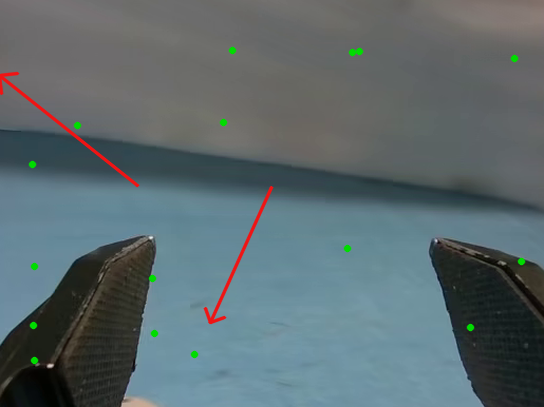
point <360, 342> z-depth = 13.2 in
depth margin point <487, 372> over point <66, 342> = 0.9 in
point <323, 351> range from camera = 12.3 in
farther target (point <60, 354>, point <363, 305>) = point <363, 305>
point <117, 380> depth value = 3.1 in
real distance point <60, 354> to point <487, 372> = 3.1 in
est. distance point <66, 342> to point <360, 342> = 12.0 in
